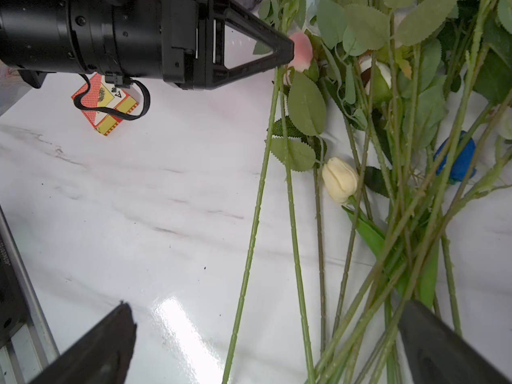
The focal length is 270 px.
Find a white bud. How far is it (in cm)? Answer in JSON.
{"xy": [340, 175], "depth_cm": 26.2}
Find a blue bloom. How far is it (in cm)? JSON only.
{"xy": [458, 174], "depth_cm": 24.7}
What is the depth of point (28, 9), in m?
0.158
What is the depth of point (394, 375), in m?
0.216
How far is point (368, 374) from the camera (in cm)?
22.4
